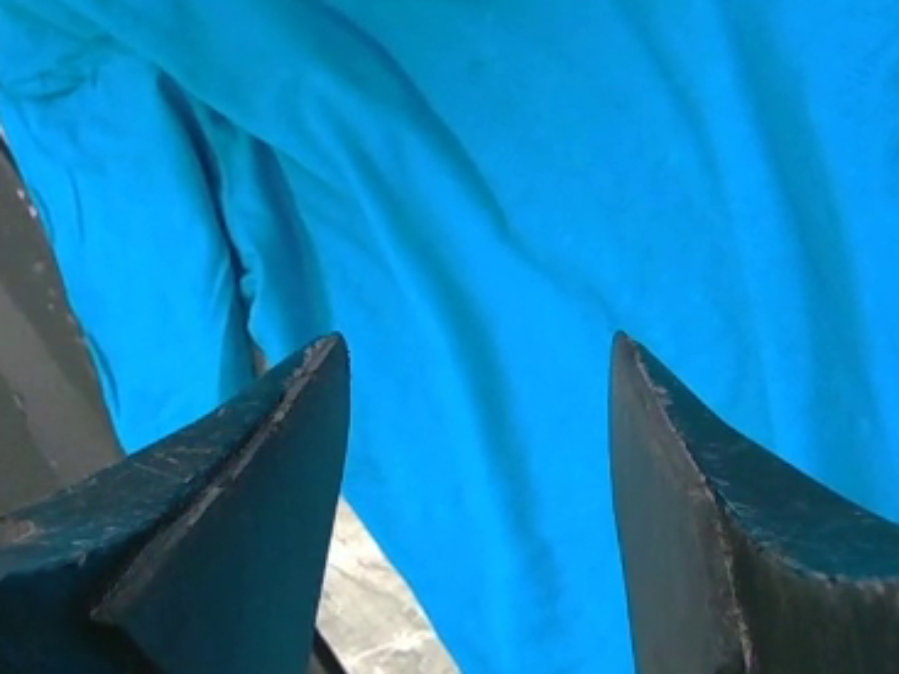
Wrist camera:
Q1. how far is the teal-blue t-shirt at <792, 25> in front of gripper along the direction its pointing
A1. About 5.7 in.

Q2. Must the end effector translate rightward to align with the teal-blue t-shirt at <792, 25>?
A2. Yes.

